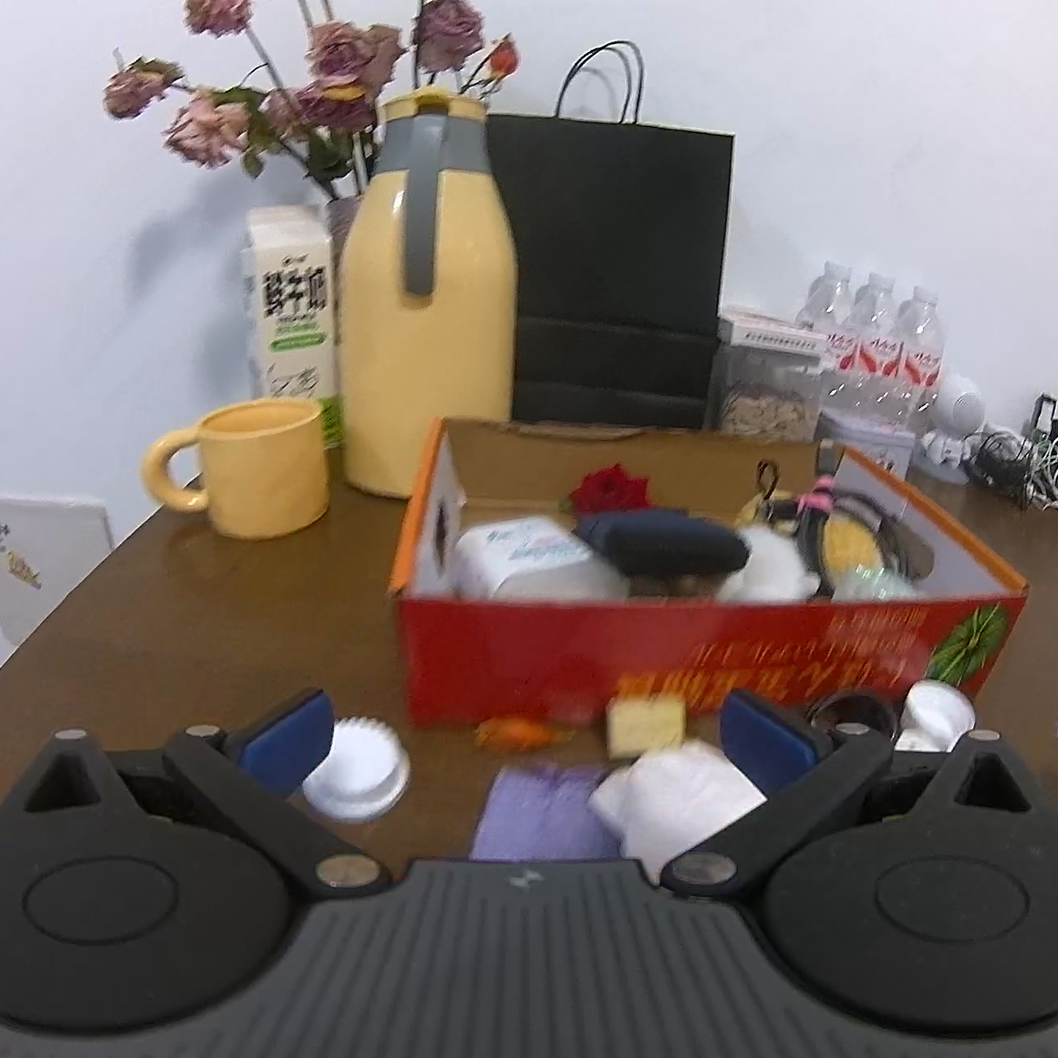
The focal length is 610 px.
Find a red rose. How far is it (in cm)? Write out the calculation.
Position in the image: (605, 490)
Edges: (572, 492), (647, 484)
Apparent size = √((647 - 572)² + (492 - 484)²) = 75 px
Real size ≈ 5.4 cm
Distance = focal length · real size / apparent size = 610 · 5.4 / 75 = 43.9 cm
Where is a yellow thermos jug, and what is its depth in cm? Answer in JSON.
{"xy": [430, 273], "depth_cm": 37.0}
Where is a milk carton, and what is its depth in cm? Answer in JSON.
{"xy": [289, 247], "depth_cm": 45.6}
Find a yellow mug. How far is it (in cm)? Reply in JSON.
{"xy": [262, 456], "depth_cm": 37.2}
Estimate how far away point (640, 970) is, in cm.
4.5
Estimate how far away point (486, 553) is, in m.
0.310
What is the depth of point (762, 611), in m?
0.232
